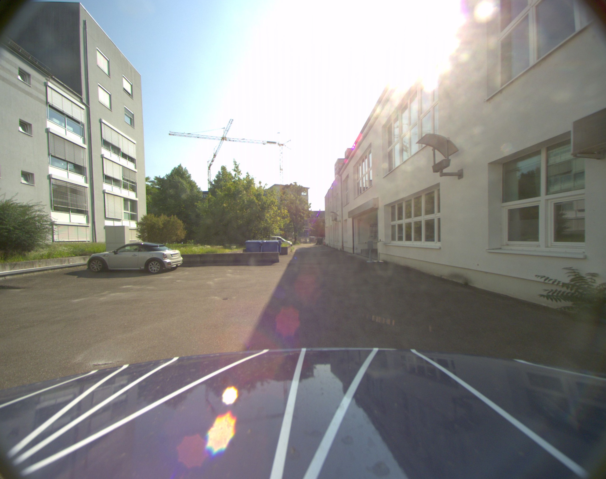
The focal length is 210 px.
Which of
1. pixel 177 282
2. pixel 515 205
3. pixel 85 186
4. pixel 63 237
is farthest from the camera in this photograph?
pixel 85 186

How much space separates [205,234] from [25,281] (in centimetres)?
1285

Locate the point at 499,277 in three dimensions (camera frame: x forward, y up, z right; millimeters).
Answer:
(4842, -817, 4433)

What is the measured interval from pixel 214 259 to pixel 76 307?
21.7ft

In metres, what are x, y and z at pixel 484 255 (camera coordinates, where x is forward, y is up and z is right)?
(5.23, -0.35, 4.43)

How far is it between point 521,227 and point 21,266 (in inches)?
635

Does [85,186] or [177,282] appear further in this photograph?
[85,186]

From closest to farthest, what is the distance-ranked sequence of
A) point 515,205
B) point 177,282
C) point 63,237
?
1. point 515,205
2. point 177,282
3. point 63,237

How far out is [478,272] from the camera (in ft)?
17.7

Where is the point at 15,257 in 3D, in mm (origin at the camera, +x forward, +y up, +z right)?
(8209, -619, -11129)

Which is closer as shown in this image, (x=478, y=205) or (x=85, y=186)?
(x=478, y=205)

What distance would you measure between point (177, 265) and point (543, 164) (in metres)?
12.7

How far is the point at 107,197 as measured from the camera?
1889cm

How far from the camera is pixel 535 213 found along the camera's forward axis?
14.6 feet

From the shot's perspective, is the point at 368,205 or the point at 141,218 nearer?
the point at 368,205

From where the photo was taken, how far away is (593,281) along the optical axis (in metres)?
3.27

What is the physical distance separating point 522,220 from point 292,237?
5427 cm

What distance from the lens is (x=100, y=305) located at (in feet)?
18.2

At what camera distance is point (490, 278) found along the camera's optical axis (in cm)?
508

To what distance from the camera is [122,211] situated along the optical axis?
20.7 meters

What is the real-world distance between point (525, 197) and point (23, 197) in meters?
23.8

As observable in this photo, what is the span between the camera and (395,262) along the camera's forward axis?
410 inches

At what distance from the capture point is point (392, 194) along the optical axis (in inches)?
411
